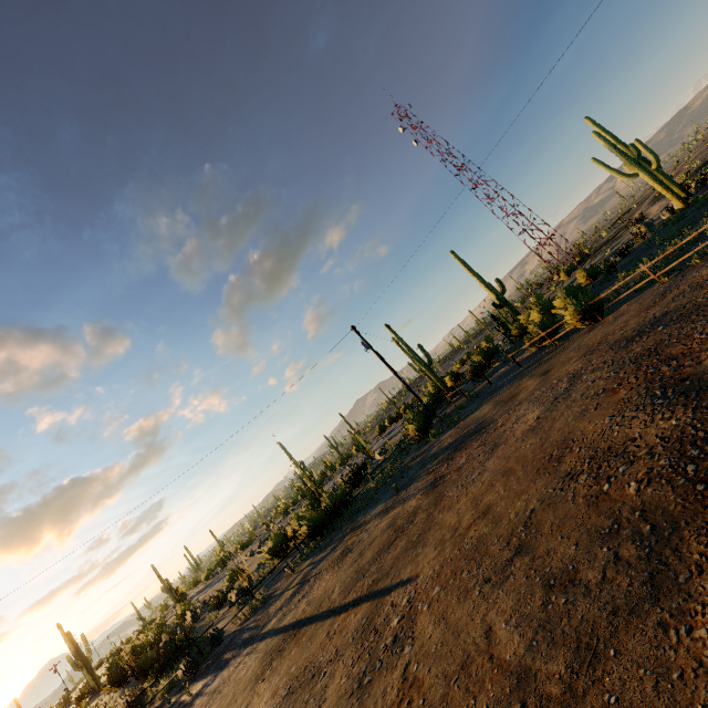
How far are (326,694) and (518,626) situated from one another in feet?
12.8

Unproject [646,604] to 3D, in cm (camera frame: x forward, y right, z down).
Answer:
(309, 255, 219)

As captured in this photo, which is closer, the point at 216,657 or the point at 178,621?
the point at 216,657

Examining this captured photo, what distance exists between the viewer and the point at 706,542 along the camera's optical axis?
3.15 m

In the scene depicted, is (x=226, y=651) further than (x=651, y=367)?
Yes

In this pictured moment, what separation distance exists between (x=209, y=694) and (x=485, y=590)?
1068 cm

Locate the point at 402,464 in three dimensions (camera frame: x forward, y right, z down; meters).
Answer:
(19.78, 2.69, 6.15)

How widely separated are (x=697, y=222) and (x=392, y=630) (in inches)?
890

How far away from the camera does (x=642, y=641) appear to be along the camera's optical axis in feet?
9.39

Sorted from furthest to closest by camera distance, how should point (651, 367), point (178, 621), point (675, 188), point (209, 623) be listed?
point (178, 621)
point (675, 188)
point (209, 623)
point (651, 367)

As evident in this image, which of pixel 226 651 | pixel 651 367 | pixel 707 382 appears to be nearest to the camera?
pixel 707 382

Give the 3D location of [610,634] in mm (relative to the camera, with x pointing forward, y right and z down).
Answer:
(3104, 2245, 2459)

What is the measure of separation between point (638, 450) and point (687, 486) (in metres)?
1.14

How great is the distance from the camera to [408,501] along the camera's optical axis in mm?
12203

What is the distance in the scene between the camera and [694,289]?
9.17 metres

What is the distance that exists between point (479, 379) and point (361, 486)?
36.7 ft

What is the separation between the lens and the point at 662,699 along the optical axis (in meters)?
2.46

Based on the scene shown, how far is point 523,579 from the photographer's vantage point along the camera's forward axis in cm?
448

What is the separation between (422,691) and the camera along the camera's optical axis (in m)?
4.23

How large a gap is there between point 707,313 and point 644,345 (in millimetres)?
1246

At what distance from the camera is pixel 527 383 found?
1458 centimetres

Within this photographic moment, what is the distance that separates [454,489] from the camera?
962cm

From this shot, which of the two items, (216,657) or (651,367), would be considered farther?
(216,657)
